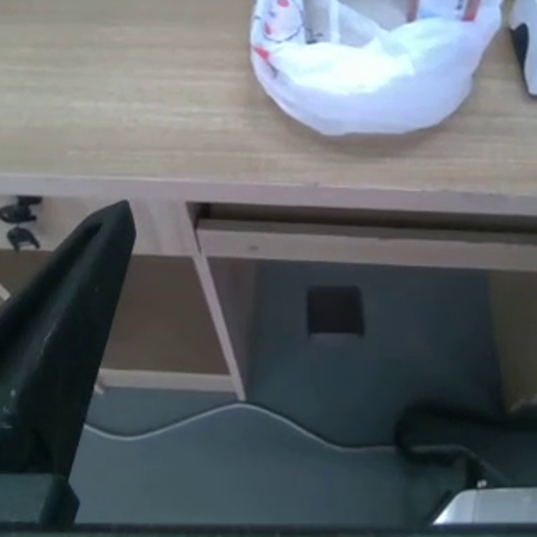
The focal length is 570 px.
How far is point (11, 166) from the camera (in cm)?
46.7
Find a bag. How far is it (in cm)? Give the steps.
Position in the image: (367, 74)
Edge pixels: (251, 28), (496, 28)
Span in pixels = 496 - 251 = 245 px
True span ~ 19.9 cm
Distance = focal length * true span / span in pixels = 570 * 19.9 / 245 = 46.3 cm
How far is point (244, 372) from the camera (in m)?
1.011
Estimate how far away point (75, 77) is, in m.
0.525
